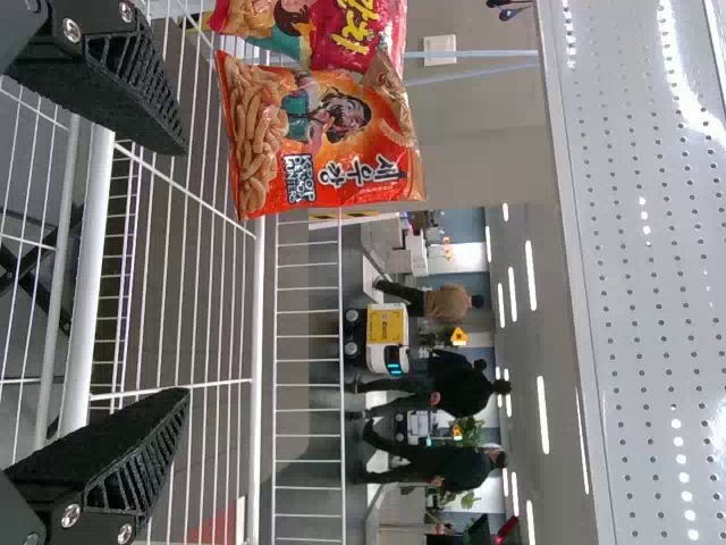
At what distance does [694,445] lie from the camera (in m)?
0.407

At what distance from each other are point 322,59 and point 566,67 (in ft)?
0.910

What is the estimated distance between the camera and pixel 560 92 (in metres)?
0.502

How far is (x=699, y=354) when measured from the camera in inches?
16.70

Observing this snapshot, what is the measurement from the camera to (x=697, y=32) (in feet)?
1.613

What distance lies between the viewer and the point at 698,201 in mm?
457

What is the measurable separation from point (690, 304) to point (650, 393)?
0.097 meters

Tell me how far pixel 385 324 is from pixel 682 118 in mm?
4150

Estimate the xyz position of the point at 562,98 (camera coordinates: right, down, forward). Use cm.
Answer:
(21.8, -19.4, 50.0)

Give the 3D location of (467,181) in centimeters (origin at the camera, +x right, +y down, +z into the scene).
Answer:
(43.2, -38.5, 193.7)

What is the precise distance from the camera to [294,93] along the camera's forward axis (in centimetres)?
45.5

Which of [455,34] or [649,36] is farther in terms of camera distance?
[455,34]

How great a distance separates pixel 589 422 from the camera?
42.8 centimetres

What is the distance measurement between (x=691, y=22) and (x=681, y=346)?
0.362 metres

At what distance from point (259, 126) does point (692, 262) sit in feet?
1.495

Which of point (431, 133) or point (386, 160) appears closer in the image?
point (386, 160)

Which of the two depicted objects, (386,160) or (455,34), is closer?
(386,160)

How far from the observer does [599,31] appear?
50.9 centimetres

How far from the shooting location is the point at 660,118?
0.479m

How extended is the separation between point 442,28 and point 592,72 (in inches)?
54.38

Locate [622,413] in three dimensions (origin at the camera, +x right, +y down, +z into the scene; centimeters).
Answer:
(24.3, 13.8, 42.4)
